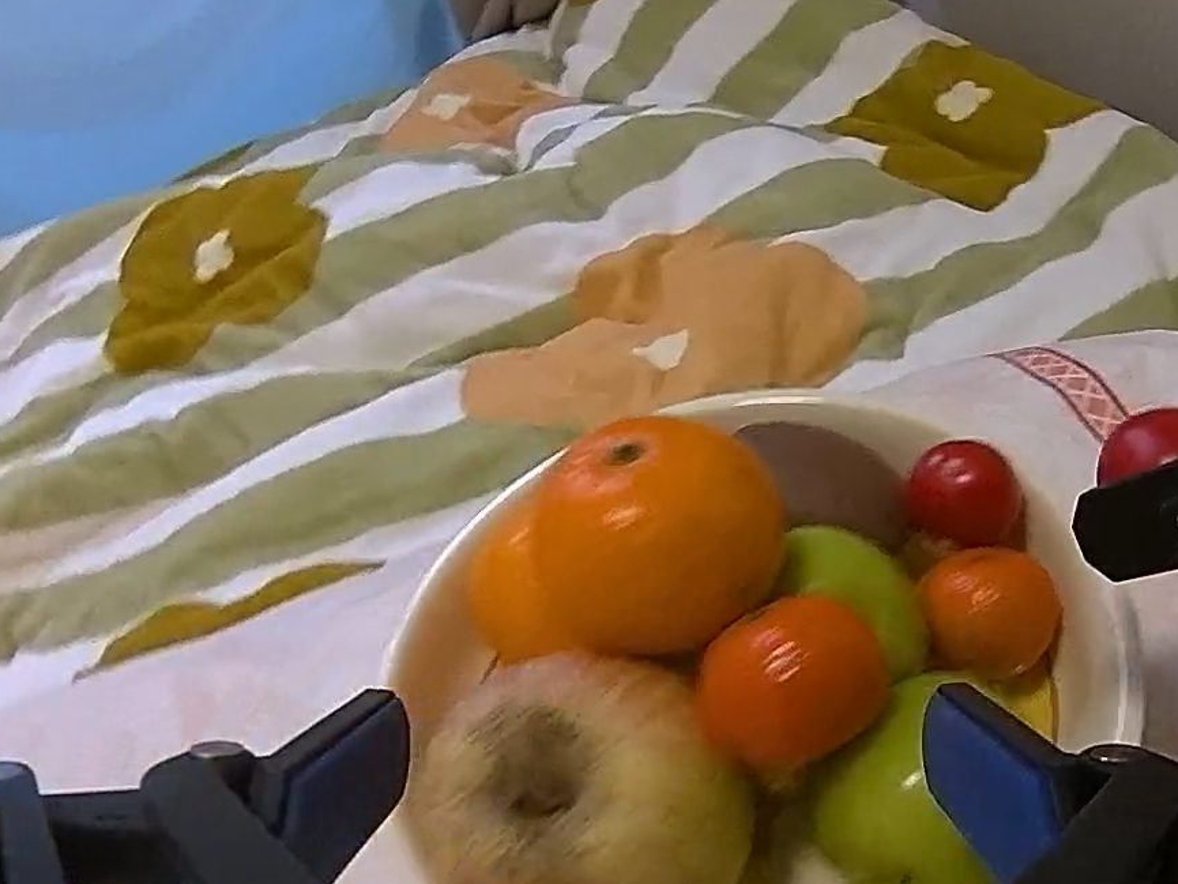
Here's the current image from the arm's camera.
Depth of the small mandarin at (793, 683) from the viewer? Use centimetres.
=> 19.9 cm from the camera.
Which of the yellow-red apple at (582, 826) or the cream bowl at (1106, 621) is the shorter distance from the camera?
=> The yellow-red apple is nearer the lens.
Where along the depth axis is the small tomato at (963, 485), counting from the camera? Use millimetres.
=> 260 mm from the camera.
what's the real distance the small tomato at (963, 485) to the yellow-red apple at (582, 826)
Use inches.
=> I get 5.3 in.
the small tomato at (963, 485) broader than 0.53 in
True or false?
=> true
